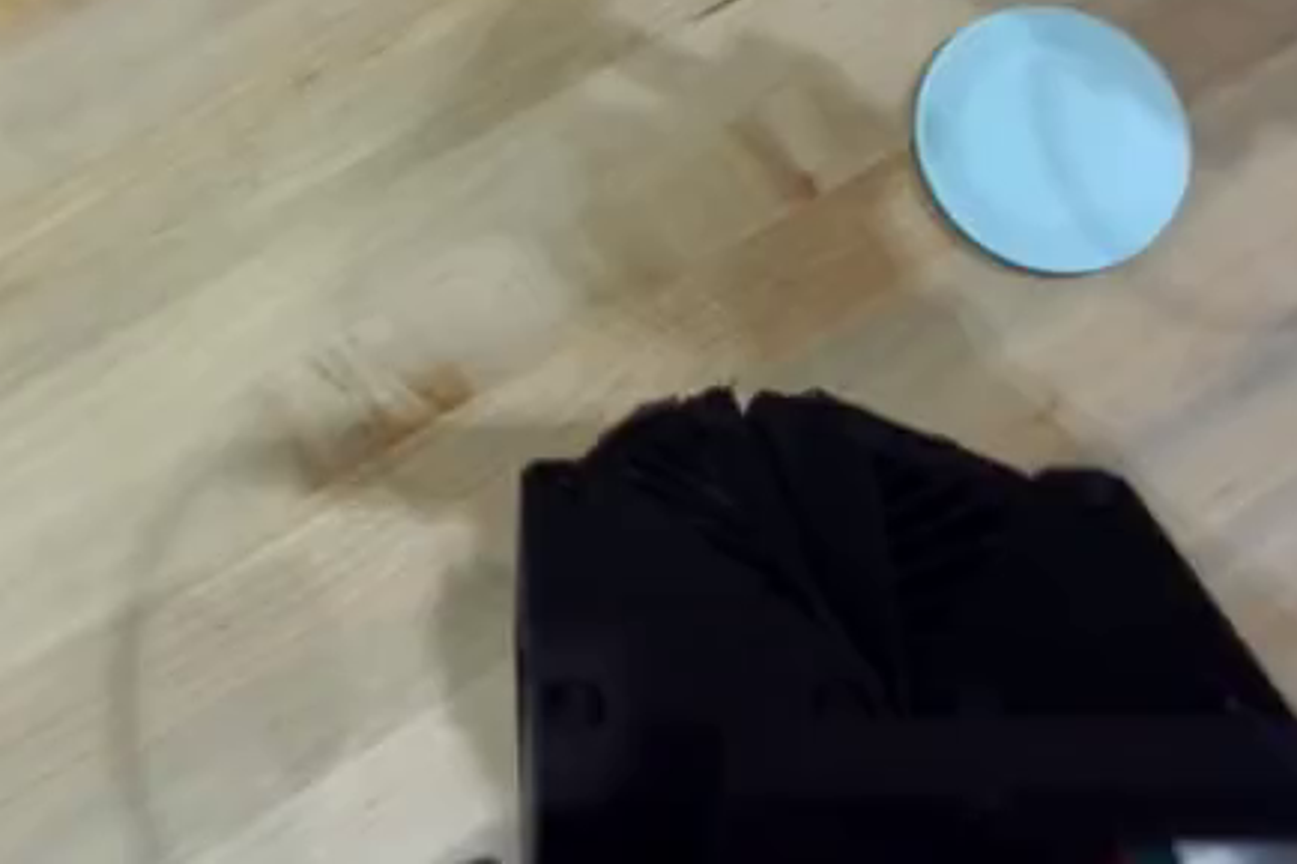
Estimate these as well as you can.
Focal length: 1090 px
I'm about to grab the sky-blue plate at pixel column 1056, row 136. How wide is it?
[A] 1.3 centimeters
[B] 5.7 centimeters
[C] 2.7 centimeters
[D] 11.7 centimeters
D
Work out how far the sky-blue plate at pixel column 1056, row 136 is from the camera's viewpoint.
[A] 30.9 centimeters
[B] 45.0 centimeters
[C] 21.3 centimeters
B
